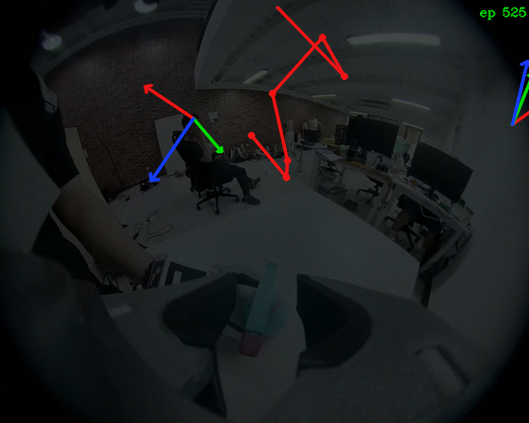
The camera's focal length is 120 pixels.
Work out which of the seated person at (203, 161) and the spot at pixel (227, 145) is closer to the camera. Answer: Closer: the seated person at (203, 161)
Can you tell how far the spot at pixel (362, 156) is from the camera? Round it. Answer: 1.2 meters or so.
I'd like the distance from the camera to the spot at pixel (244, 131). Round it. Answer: 4.0 meters or so.
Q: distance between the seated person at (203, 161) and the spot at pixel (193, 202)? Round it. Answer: About 1.0 meters.
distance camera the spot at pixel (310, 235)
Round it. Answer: It's about 0.4 meters away.
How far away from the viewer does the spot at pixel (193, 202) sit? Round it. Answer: Estimated at 2.0 meters.
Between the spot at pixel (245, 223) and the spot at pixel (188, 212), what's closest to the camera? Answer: Pretty sure it's the spot at pixel (245, 223).
